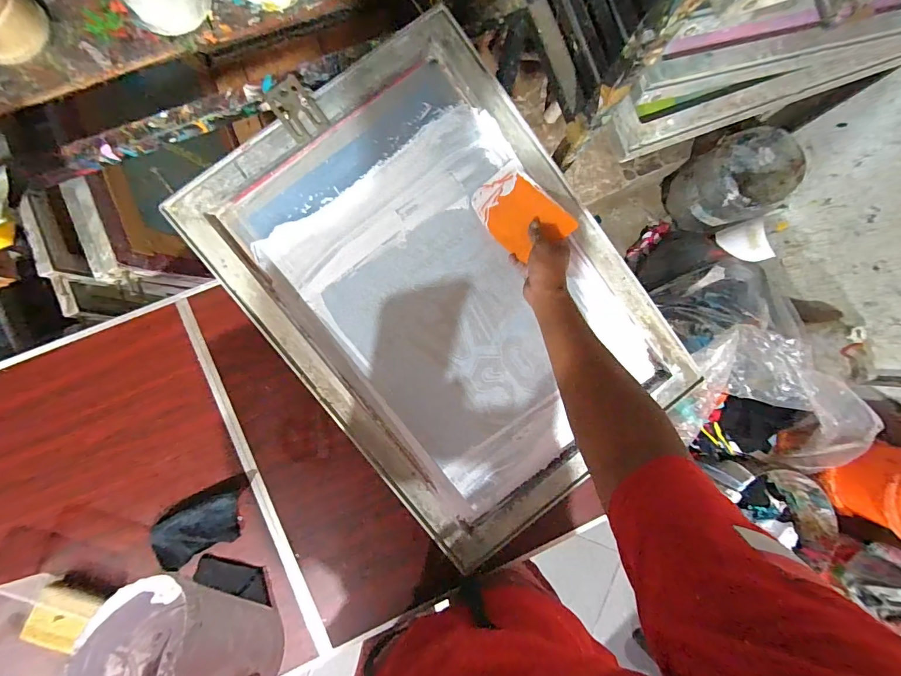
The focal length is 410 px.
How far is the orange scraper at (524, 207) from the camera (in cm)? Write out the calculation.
Endpoints: (501, 170), (568, 237)
Real span: about 13.8 cm
Span in the image = sqrt((568 - 501)^2 + (237 - 170)^2) = 95 px
Depth = focal length * real span / span in the image = 410 * 13.8 / 95 = 59.6 cm
